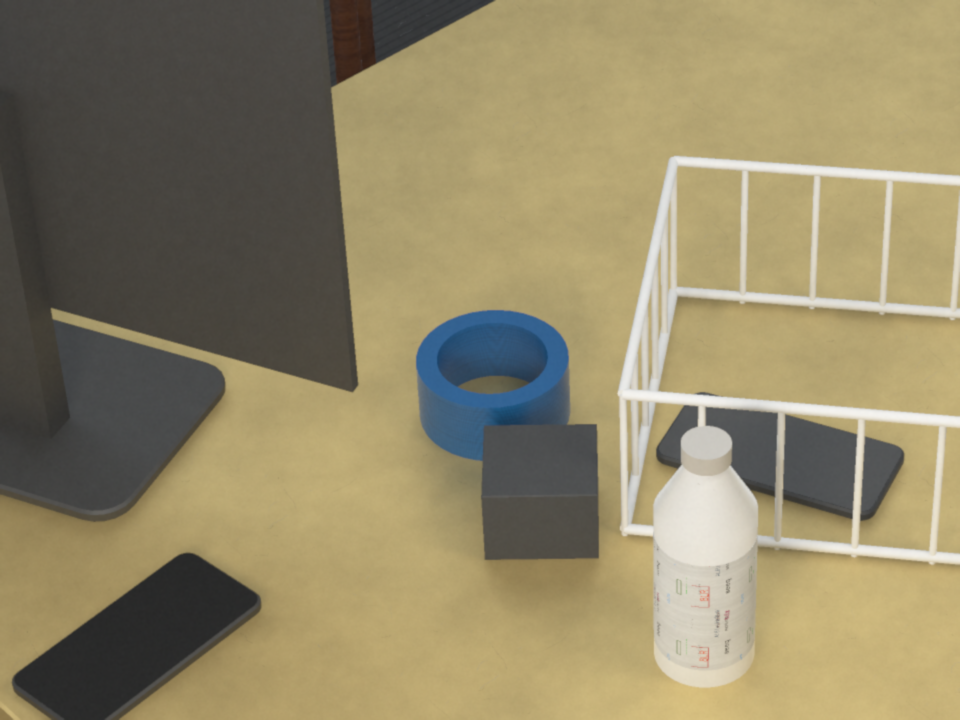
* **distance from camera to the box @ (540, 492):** 1.8 meters
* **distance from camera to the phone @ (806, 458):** 1.9 meters
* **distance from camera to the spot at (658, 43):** 2.3 meters
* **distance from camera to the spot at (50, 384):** 1.9 meters
